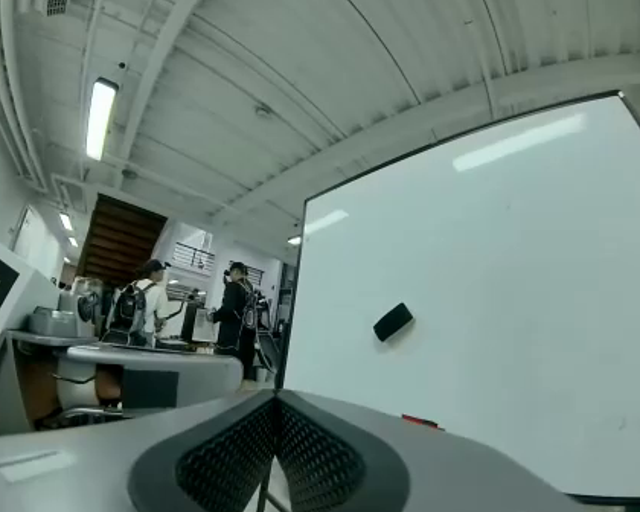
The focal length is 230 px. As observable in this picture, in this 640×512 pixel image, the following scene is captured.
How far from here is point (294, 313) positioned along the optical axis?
0.824m

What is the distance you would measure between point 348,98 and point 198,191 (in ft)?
7.132

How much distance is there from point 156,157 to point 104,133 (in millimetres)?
827

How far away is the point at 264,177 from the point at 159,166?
4.155 feet

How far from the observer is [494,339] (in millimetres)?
402

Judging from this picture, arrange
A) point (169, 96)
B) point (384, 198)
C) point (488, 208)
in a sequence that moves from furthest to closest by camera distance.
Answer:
point (169, 96) → point (384, 198) → point (488, 208)

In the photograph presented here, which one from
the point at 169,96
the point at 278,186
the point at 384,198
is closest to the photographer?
the point at 384,198

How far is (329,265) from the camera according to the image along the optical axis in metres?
0.781

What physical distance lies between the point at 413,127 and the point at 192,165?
221.4 cm

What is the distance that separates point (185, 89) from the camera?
55.98 inches

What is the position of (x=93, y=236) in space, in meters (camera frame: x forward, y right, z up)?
(2.832, -3.807, 0.459)

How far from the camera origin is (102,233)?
113.51 inches

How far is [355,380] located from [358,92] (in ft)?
5.889

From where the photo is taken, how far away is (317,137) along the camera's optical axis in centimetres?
197.6

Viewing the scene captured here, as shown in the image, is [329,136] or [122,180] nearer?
[329,136]

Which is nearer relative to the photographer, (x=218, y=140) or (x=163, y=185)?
(x=218, y=140)

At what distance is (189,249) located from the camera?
3.527 metres

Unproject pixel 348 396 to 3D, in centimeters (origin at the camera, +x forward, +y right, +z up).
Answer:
(57.3, 8.9, -38.8)

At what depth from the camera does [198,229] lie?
130.93 inches

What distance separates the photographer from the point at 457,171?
0.563 meters

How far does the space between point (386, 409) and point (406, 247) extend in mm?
416

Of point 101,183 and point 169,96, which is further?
point 101,183

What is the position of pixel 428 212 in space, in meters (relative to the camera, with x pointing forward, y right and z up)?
(0.593, 0.286, 0.117)
